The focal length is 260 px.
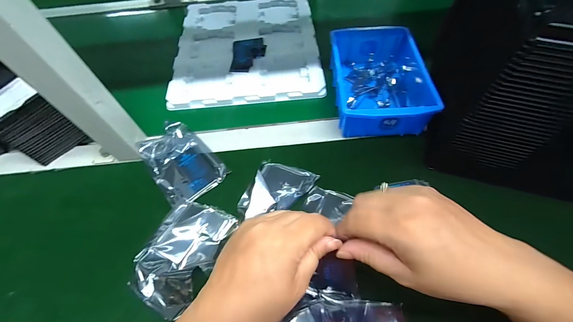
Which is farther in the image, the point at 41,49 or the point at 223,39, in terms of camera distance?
the point at 223,39

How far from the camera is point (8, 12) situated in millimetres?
223

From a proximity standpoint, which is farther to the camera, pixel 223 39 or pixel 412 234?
pixel 223 39

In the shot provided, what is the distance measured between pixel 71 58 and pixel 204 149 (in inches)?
7.28

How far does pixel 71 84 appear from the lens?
0.931 ft

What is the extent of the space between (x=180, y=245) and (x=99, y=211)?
13.8 centimetres

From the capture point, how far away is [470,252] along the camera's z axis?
167 millimetres

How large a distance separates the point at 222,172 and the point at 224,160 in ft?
0.06

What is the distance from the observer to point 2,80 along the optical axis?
389 millimetres

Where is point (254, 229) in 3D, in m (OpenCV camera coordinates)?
(-0.023, 0.050, 0.189)

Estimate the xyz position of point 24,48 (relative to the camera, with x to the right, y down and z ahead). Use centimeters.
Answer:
(-24.0, -10.3, 24.0)

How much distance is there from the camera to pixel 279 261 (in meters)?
0.18

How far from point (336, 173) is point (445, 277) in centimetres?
22.0

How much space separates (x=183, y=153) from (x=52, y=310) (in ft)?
0.78

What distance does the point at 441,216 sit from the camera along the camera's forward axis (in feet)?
0.57

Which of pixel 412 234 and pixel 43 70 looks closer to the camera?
pixel 412 234

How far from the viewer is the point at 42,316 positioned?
29.7 centimetres

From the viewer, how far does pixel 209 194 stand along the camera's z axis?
0.36 m

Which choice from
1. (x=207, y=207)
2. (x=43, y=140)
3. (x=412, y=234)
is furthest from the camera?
(x=43, y=140)

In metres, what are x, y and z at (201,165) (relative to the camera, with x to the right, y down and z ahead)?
(-0.125, 0.007, 0.387)

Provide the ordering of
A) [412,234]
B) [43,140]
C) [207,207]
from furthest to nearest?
[43,140] → [207,207] → [412,234]

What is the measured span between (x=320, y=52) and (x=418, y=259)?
0.44 meters

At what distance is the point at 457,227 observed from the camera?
171 mm
